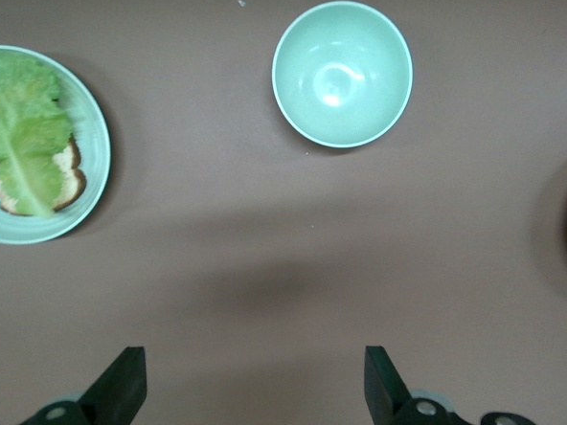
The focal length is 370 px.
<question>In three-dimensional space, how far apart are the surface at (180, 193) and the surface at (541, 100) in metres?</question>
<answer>0.418 metres</answer>
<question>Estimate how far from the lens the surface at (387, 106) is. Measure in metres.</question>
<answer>0.378 metres</answer>
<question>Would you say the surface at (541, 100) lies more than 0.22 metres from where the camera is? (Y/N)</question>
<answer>Y</answer>
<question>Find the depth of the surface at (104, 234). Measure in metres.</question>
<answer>0.413 metres</answer>
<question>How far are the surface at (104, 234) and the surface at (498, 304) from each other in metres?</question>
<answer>0.470 metres</answer>
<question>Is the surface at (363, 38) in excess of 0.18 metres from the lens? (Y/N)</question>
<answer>Y</answer>
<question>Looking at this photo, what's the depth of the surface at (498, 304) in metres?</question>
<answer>0.447 metres</answer>
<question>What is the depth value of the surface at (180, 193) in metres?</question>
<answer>0.411 metres</answer>
